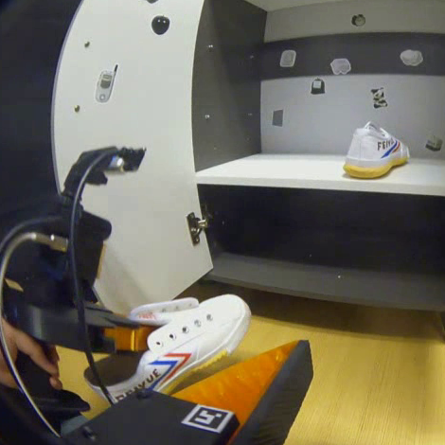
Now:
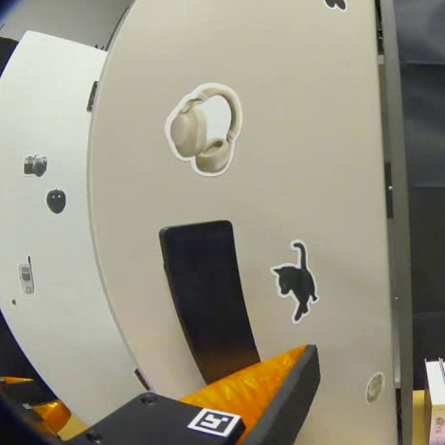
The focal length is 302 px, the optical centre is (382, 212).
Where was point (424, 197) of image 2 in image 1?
out of view
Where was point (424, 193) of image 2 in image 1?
out of view
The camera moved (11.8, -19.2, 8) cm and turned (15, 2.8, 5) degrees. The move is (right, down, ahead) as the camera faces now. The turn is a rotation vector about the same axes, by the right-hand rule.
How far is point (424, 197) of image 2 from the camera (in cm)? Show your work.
Same point in image 1: out of view, so can't triangulate
Depth by eye ≈ 75.8 cm
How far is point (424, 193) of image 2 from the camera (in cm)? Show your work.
Same point in image 1: out of view, so can't triangulate
Depth by eye ≈ 75.8 cm
